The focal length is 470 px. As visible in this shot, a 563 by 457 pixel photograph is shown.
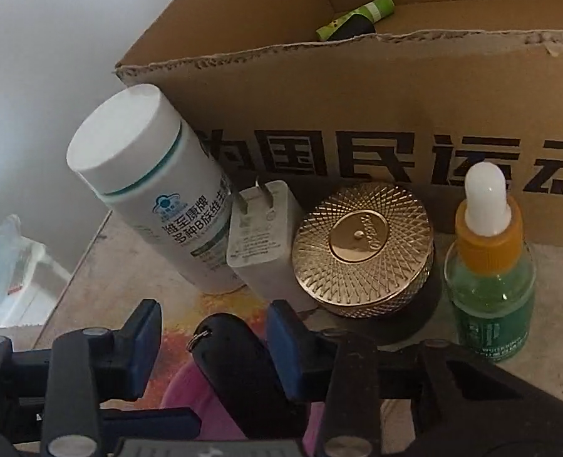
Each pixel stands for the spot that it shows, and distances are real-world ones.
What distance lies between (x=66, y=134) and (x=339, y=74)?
81.2 centimetres

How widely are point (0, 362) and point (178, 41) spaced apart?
20.4 cm

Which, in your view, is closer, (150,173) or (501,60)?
(501,60)

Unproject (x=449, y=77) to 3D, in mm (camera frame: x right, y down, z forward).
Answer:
(53, -46, 134)

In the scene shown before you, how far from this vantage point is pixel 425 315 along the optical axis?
0.193 m

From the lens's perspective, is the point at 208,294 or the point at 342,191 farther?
the point at 208,294

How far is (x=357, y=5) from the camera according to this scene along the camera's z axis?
1.165ft

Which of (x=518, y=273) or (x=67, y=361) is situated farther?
(x=518, y=273)

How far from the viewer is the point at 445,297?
0.198 m

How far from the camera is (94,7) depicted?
0.817 m

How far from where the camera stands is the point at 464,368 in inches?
3.31

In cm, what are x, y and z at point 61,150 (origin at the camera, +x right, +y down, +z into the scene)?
(-42.0, -14.9, 82.3)

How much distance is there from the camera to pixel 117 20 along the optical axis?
2.846 ft

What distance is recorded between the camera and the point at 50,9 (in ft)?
2.429

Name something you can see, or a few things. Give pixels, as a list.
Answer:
- black key fob [241, 382]

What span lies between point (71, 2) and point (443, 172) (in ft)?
2.838

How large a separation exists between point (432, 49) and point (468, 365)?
0.296ft

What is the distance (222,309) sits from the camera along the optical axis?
0.803 feet
